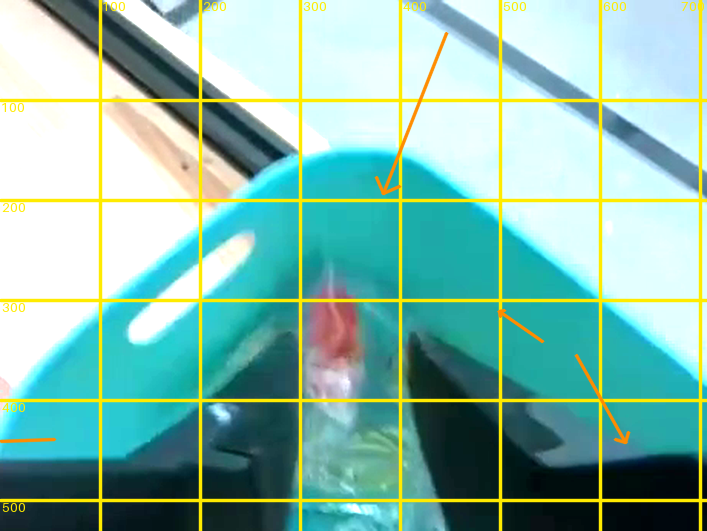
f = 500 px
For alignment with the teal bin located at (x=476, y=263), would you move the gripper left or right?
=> Right.
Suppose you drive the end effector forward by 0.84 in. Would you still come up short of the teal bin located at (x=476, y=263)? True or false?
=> True.
